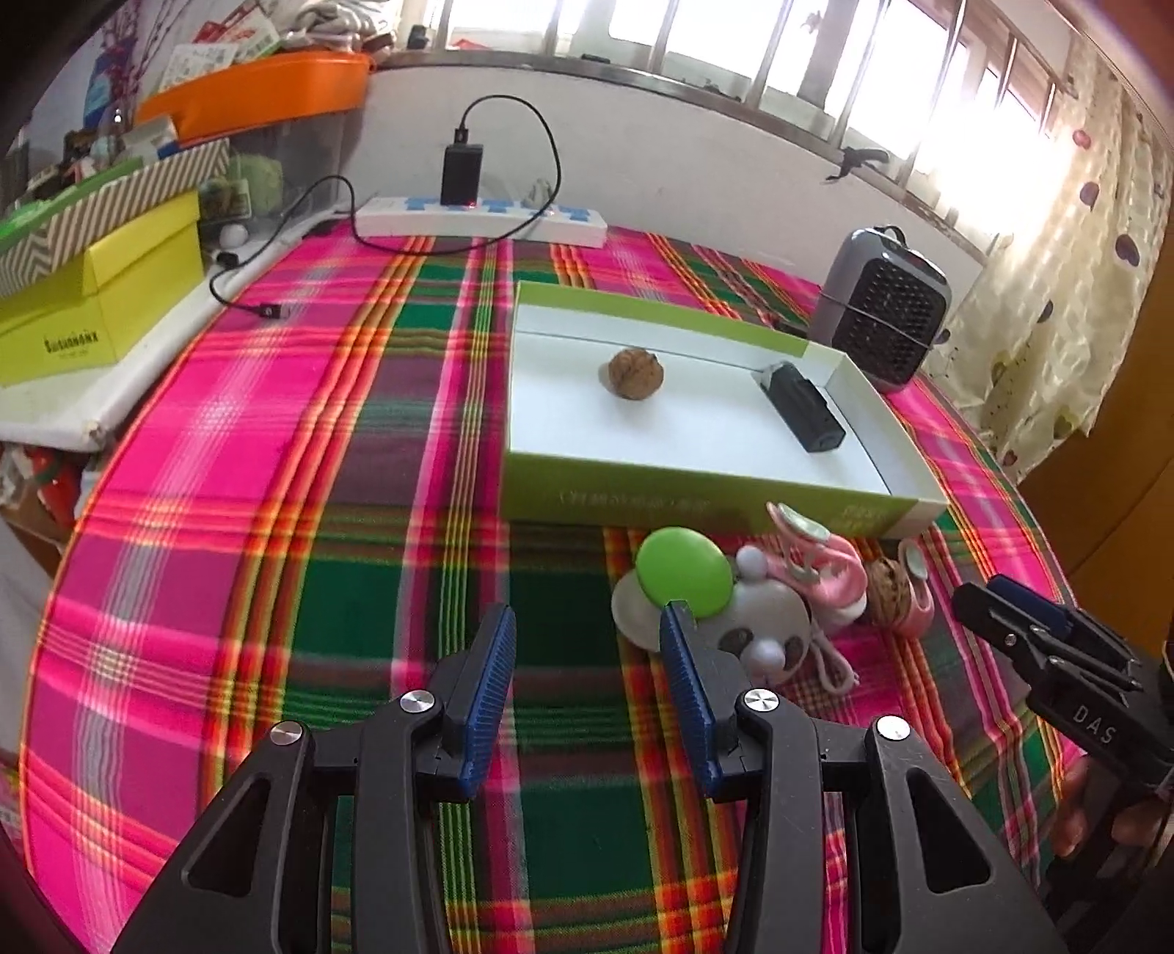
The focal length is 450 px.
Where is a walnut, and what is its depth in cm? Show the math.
Position in the image: (633, 372)
Opposite edges: (621, 350), (647, 396)
Size in the image = √((647 − 621)² + (396 − 350)²) = 53 px
Real size ≈ 2.7 cm
Depth = focal length × real size / size in the image = 450 × 2.7 / 53 = 22.9 cm
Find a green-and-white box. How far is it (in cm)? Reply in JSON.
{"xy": [698, 455], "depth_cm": 22.0}
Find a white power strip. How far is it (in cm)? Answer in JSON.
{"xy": [385, 216], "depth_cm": 33.9}
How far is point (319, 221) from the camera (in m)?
0.377
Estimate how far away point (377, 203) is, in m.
0.356
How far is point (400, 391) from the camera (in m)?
0.209
